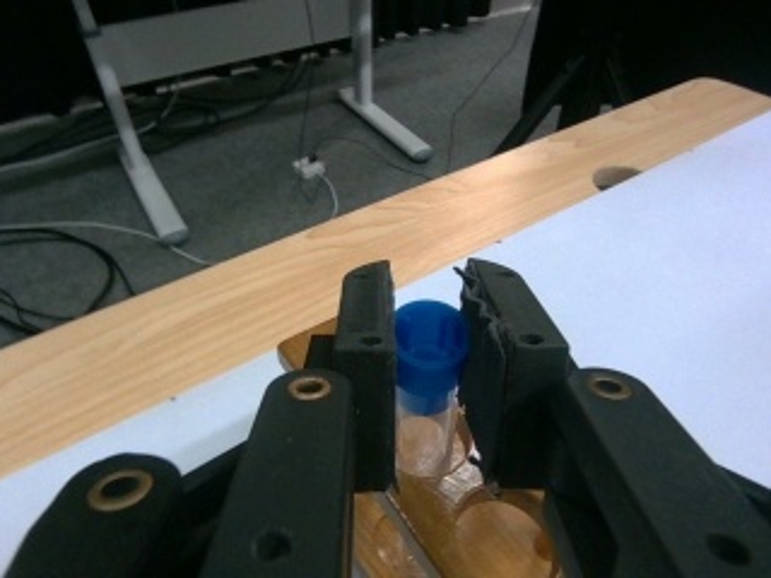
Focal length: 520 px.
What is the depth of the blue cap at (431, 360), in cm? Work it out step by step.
True size ≈ 2.0 cm
Edge pixels: (431, 302), (431, 413)
Apparent size = 413 − 302 = 111 px
Depth = focal length × true size / apparent size = 520 × 2.0 / 111 = 9.4 cm
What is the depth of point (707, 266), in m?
0.300
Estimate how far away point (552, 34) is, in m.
1.326
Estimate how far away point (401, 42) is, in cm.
223.2
